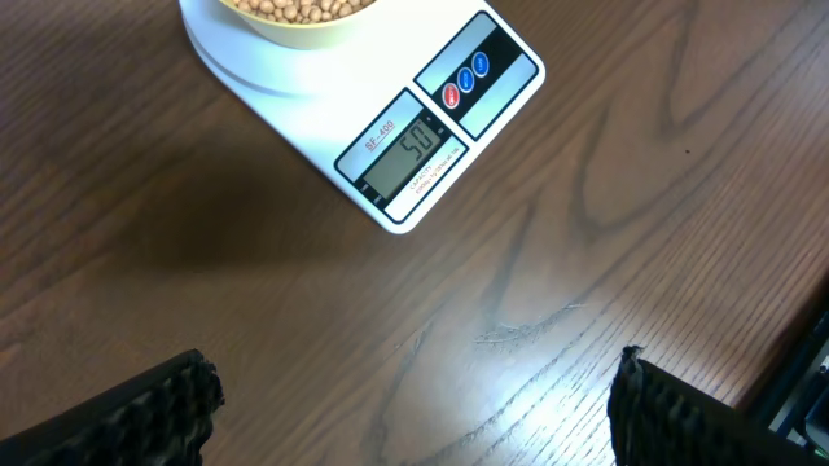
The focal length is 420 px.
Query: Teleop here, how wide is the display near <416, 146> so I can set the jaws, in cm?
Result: 2.1
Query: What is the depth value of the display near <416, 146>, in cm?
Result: 26.3
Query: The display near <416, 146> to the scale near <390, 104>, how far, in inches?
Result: 1.2
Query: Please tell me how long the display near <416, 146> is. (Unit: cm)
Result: 5.1
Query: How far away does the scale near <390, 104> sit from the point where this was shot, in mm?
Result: 260
